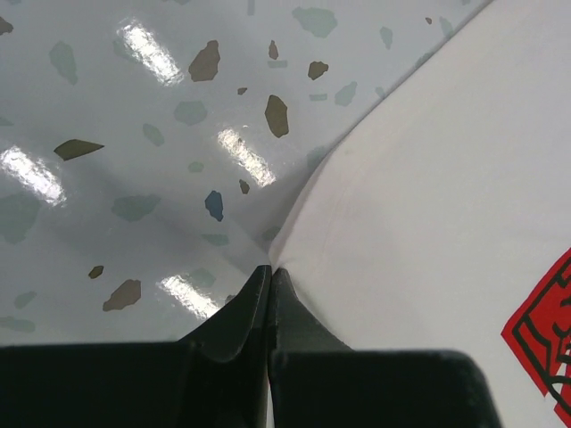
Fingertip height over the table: 0.045 meters
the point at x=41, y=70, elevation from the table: 0.000 meters
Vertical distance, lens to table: 0.176 meters
